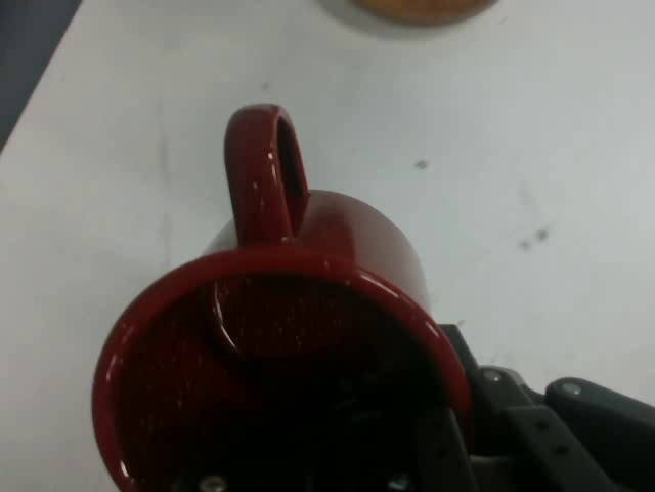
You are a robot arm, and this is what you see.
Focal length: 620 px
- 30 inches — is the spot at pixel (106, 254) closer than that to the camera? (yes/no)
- Yes
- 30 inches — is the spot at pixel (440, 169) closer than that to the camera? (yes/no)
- Yes
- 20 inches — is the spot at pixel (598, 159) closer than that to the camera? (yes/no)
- Yes
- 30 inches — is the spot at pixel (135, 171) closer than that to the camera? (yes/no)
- Yes
